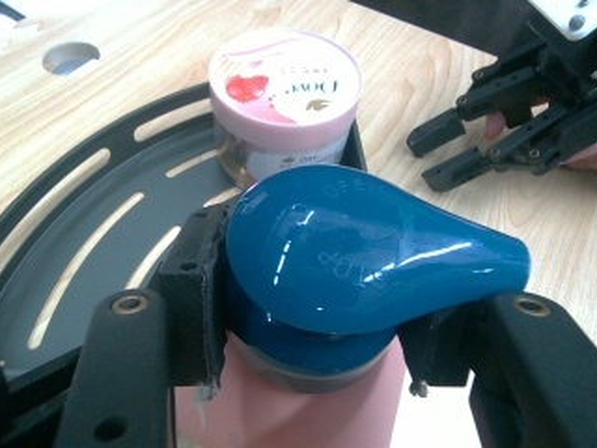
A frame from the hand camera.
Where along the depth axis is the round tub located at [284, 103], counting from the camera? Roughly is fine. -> The round tub located at [284, 103] has a depth from the camera of 24 centimetres.
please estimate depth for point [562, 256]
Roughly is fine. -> In camera coordinates, point [562, 256] has a depth of 29 centimetres.
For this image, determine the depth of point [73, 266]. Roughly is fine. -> From the viewpoint of this photo, point [73, 266] is 24 centimetres away.
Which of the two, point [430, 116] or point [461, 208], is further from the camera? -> Of point [430, 116] and point [461, 208], the more remote from the camera is point [430, 116].
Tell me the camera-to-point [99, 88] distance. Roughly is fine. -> The depth of point [99, 88] is 33 centimetres.
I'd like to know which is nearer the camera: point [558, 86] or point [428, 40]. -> Of point [558, 86] and point [428, 40], the lower depth value goes to point [558, 86].
